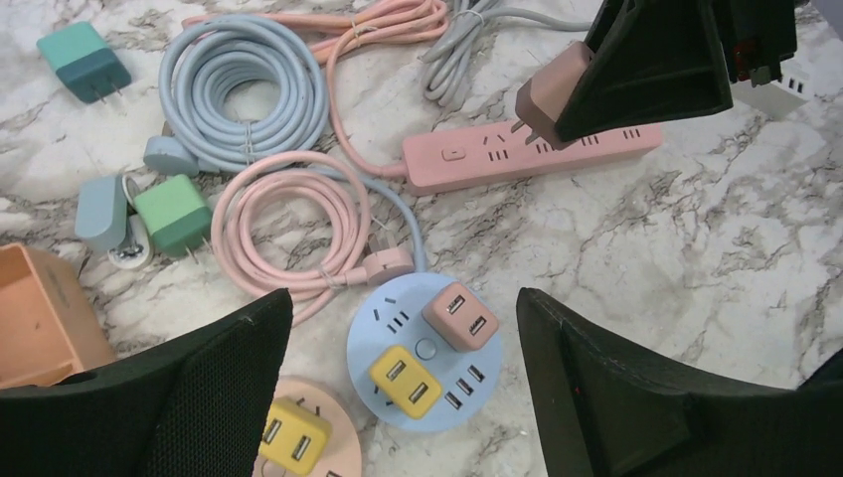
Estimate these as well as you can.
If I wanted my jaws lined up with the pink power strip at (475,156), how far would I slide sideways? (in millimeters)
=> right by 49 millimeters
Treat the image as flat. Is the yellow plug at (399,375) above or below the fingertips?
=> below
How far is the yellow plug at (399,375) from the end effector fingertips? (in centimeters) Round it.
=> 11 centimeters
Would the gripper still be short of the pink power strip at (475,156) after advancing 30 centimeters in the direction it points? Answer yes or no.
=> no
